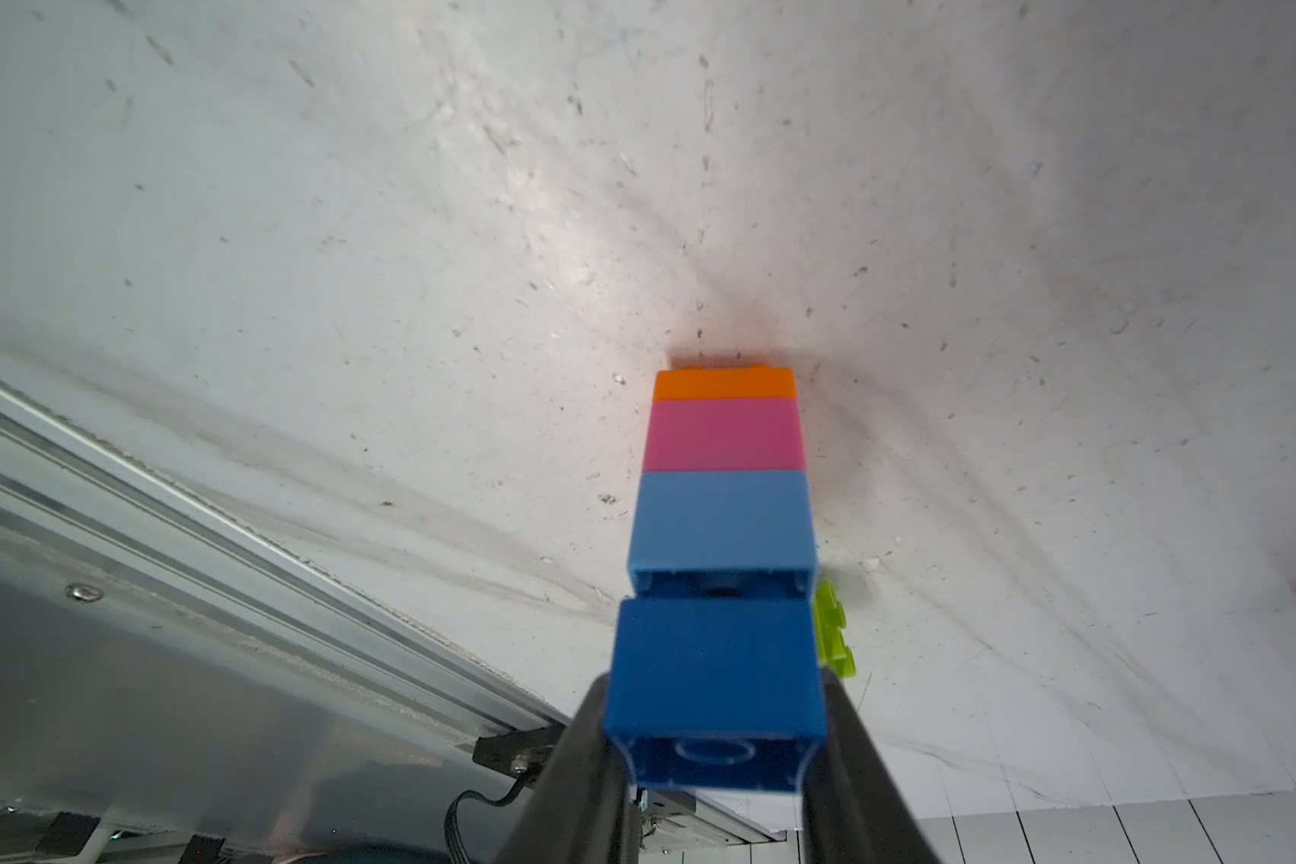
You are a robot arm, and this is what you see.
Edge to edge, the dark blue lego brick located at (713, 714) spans 31mm.
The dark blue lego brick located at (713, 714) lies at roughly 73mm from the camera.
